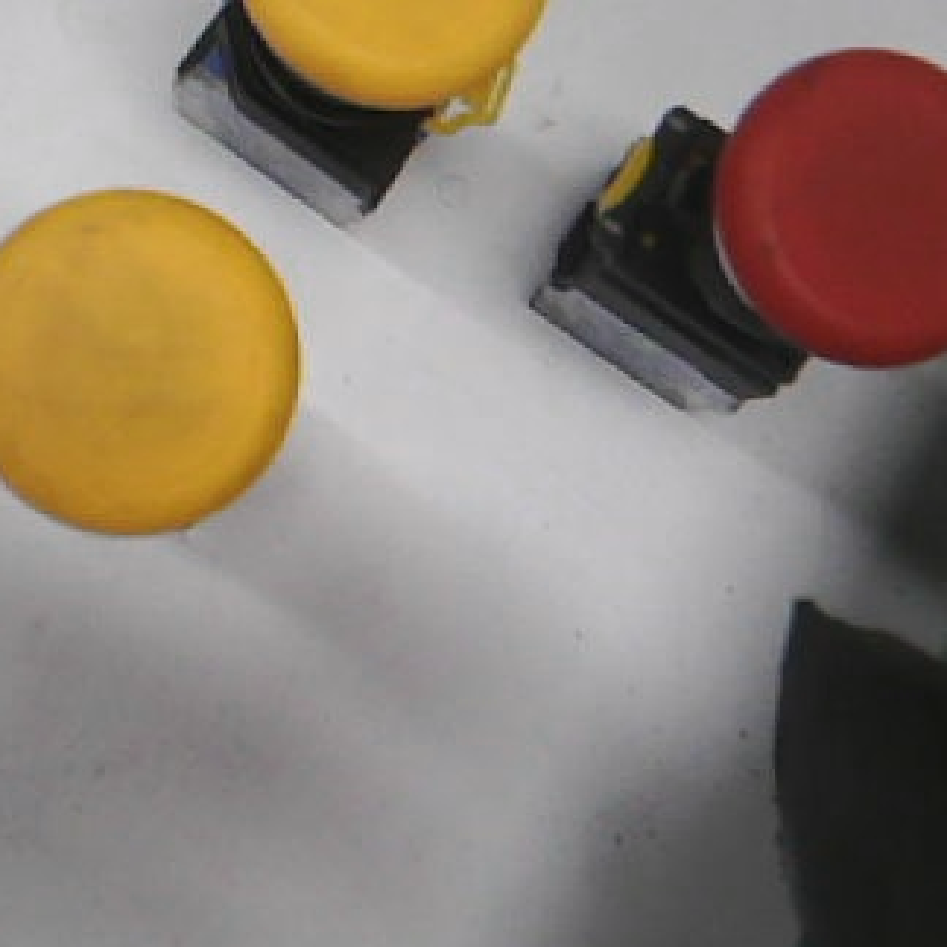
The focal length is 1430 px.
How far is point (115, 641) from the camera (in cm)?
22.9
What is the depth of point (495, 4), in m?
0.17
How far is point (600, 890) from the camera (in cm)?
23.8
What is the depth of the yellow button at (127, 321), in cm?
15.9
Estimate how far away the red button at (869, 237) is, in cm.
17.4
